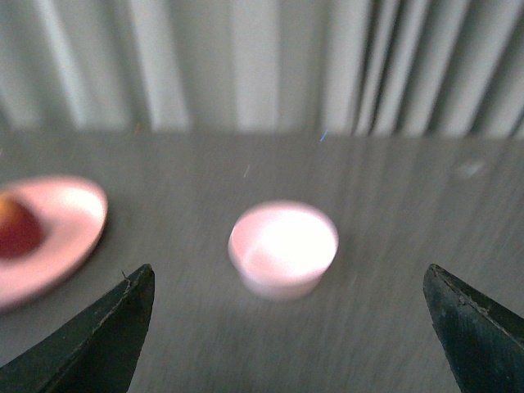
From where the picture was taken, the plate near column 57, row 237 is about 42.4 centimetres away.
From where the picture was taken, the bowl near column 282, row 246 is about 42.1 centimetres away.
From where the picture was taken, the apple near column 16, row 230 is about 37.6 centimetres away.
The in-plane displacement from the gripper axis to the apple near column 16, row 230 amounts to 29.5 centimetres to the left and 14.9 centimetres down.
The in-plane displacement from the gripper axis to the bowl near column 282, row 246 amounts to 1.8 centimetres to the right and 19.3 centimetres down.
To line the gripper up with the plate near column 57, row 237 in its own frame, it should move 27.7 centimetres to the left and 18.5 centimetres down.
